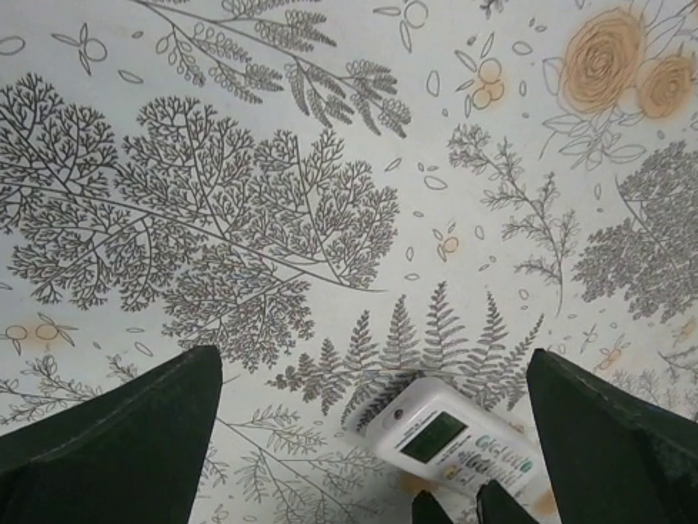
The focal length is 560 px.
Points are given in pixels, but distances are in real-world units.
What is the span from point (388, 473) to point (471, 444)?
0.054m

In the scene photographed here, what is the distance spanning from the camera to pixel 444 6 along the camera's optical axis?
18.6 centimetres

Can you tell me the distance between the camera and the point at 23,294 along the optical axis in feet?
0.615

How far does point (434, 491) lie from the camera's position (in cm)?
34.1

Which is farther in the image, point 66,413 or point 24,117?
point 24,117

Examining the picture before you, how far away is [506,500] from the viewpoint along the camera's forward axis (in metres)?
0.273

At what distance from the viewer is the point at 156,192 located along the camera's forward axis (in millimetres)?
185

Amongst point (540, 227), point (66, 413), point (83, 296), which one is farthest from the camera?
point (540, 227)

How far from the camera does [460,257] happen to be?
0.245 meters

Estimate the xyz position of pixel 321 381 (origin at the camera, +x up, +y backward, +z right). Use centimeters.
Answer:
(-5.5, -25.5, -1.2)

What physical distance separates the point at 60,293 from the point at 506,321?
19.7 cm

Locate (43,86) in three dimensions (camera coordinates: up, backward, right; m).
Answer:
(0.048, -0.160, -0.083)

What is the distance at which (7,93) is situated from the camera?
15.8 centimetres

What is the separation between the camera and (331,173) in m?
0.203

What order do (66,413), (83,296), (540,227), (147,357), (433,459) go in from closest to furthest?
(66,413) < (83,296) < (147,357) < (540,227) < (433,459)

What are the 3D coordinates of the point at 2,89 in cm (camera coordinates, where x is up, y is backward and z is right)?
(4.6, -15.7, -9.3)

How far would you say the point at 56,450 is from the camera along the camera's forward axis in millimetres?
82

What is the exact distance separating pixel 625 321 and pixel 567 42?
0.584 ft

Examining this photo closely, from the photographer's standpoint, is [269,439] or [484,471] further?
[484,471]

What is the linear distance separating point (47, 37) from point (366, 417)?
8.10 inches

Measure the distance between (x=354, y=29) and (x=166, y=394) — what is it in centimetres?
12.6

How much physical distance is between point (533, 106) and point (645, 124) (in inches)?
2.52

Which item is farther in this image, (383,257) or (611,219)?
(611,219)
